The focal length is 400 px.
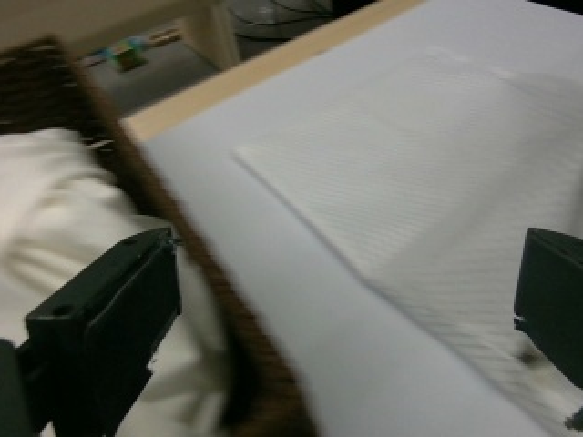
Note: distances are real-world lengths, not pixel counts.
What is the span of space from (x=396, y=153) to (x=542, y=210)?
0.13 m

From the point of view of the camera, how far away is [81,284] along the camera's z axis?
7.2 centimetres

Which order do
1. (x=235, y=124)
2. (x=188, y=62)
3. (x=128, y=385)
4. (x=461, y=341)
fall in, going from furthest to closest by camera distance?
1. (x=188, y=62)
2. (x=235, y=124)
3. (x=461, y=341)
4. (x=128, y=385)

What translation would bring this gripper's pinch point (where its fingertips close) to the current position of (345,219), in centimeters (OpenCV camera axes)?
(2.8, -0.7, 21.3)

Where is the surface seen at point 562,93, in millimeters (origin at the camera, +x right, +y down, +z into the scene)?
(278, -129, 387)

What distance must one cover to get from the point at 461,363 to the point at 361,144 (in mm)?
222

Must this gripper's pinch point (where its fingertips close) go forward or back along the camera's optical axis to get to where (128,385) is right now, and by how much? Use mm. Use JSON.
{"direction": "back", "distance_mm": 40}

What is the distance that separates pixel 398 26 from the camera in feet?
1.76

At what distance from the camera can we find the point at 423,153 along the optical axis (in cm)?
36.2

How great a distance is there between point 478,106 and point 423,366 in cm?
28.2

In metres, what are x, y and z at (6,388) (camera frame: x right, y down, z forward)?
(-0.037, 0.022, 0.054)

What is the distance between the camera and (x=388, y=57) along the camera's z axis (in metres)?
0.49

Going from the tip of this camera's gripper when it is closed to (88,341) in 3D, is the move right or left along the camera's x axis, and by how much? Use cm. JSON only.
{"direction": "left", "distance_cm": 4.8}

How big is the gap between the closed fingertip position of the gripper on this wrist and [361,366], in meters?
0.16

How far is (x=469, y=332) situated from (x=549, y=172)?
0.565 feet

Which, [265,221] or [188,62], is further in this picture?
[188,62]

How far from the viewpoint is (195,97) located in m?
0.52

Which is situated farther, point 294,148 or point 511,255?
point 294,148

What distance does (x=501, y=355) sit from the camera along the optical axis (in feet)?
0.76

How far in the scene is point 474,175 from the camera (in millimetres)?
334

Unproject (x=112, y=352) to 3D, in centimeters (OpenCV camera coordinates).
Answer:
(-3.0, 2.3, 6.9)

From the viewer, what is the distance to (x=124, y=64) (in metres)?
1.86

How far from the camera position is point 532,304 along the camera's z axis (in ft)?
0.28

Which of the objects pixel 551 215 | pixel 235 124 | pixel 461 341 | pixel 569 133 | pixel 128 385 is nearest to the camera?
pixel 128 385

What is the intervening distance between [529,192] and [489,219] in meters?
0.05

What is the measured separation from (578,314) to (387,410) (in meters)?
0.18

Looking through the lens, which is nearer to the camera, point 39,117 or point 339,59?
point 39,117
